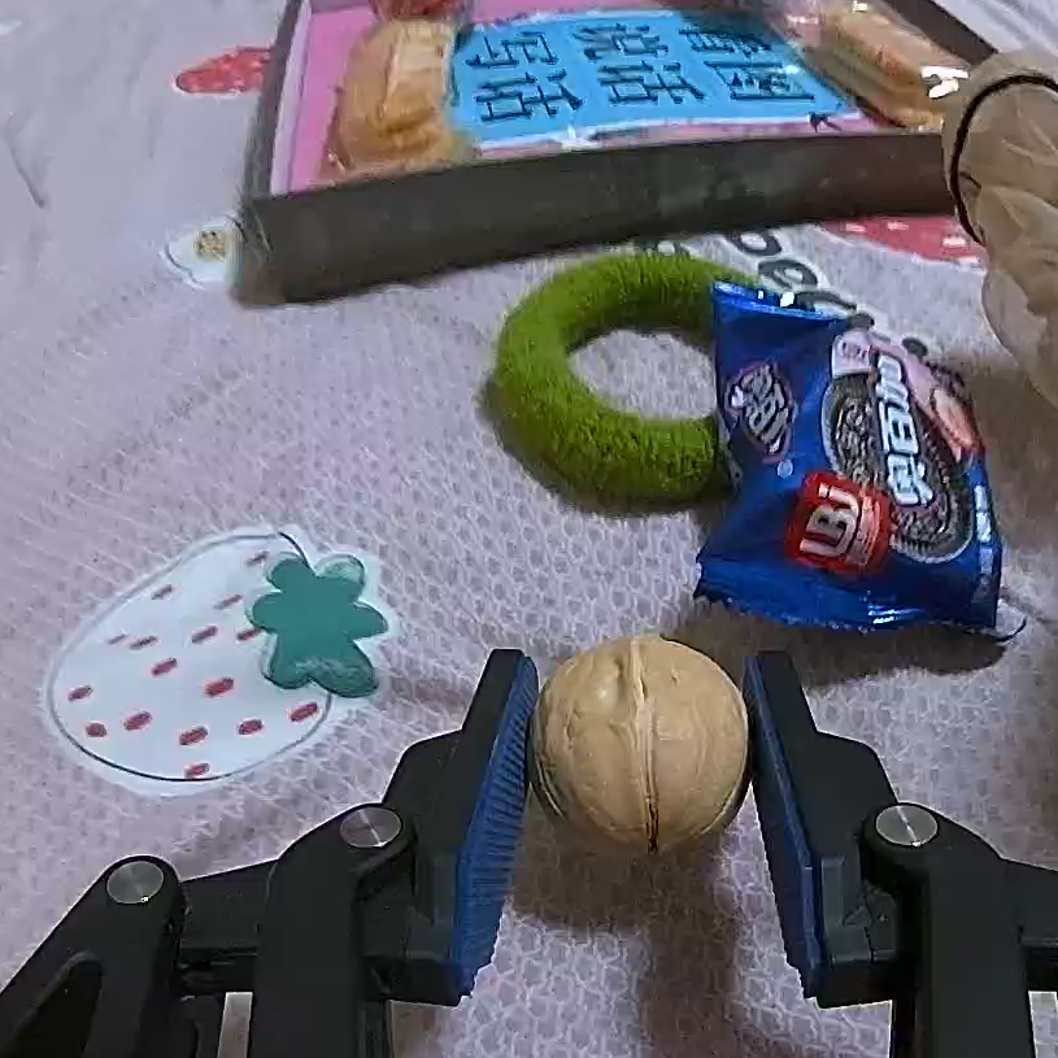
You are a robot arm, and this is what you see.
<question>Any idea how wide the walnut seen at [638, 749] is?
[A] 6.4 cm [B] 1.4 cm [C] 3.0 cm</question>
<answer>C</answer>
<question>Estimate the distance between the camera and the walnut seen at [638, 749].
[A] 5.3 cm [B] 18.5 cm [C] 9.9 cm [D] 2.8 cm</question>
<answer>C</answer>
